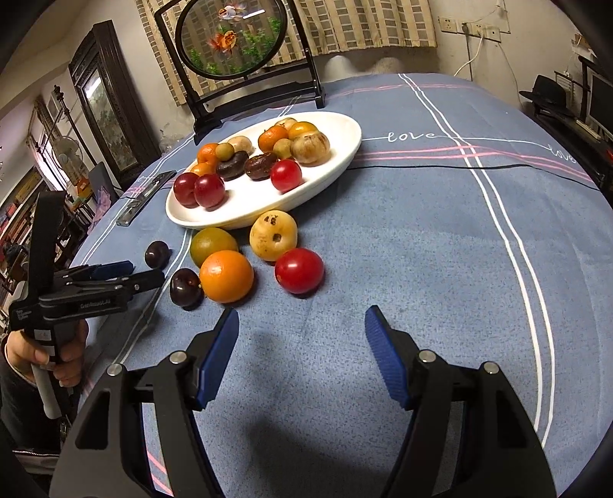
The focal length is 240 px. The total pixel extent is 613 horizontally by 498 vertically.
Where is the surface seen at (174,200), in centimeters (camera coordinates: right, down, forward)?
(-16.7, -6.4, 26.8)

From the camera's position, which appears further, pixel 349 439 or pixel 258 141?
pixel 258 141

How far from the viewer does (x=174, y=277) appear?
171 mm

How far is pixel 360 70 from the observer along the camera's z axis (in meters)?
0.87

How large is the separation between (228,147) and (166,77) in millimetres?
1327

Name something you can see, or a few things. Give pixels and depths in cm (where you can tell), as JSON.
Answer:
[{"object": "red tomato", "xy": [299, 270], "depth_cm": 14.3}, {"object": "green-yellow fruit", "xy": [212, 243], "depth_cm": 17.6}, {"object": "thin black cable", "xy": [459, 167]}, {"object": "black-framed round screen", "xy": [233, 38]}, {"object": "pale yellow fruit", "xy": [272, 235], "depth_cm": 16.6}]

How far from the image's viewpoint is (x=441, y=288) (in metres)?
0.13

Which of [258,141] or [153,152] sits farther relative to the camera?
[153,152]

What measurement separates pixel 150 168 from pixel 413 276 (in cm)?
63.7

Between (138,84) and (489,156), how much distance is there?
1.90 metres

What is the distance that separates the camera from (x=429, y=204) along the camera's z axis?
0.573ft

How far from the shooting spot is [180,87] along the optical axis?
1.01 metres

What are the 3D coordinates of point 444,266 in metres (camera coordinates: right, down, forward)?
(0.094, 0.011, 0.137)

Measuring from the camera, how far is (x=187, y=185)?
25.2 cm

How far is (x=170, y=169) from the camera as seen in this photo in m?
0.45

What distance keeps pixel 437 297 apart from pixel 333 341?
69 mm

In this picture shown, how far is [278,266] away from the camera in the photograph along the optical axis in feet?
0.49

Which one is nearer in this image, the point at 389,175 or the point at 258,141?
the point at 389,175
